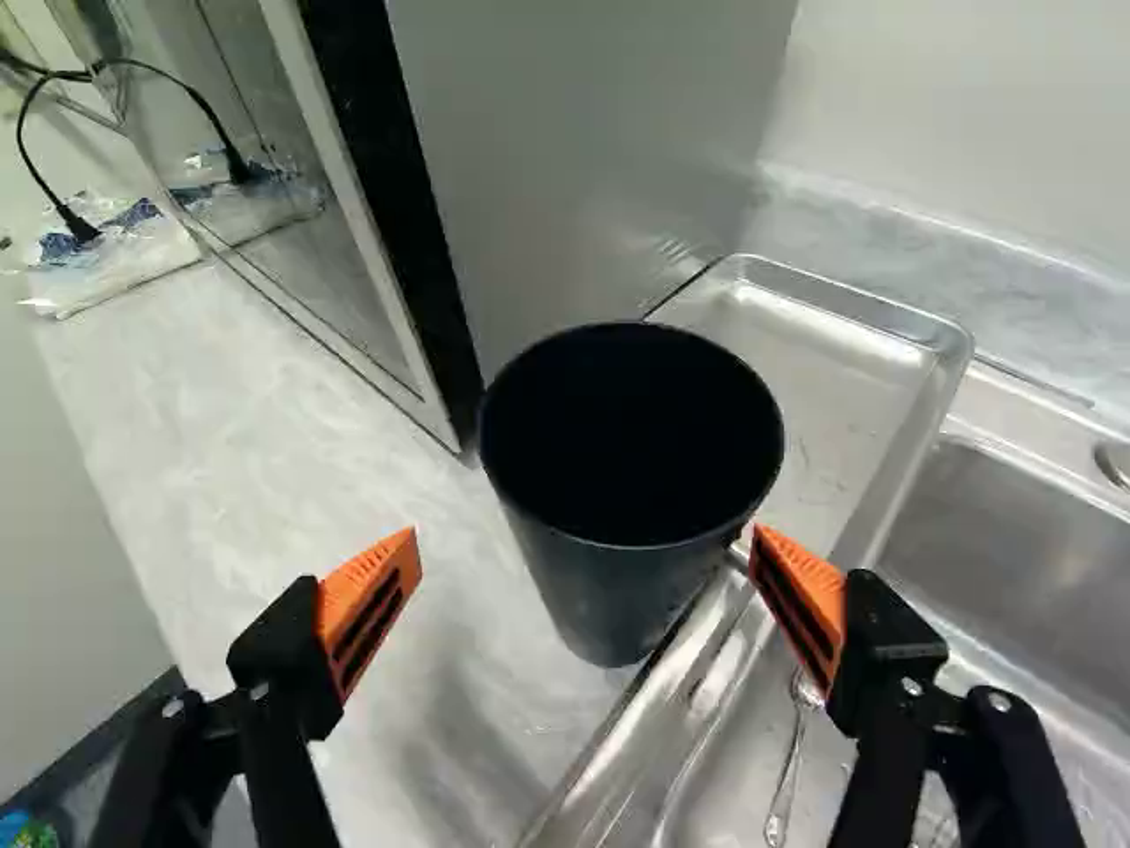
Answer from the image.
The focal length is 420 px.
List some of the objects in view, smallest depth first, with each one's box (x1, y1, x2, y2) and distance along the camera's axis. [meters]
black plastic bin: [480, 322, 784, 666]; 0.196 m
stainless steel sink: [583, 366, 1130, 848]; 0.339 m
metal baking tray: [519, 254, 973, 848]; 0.358 m

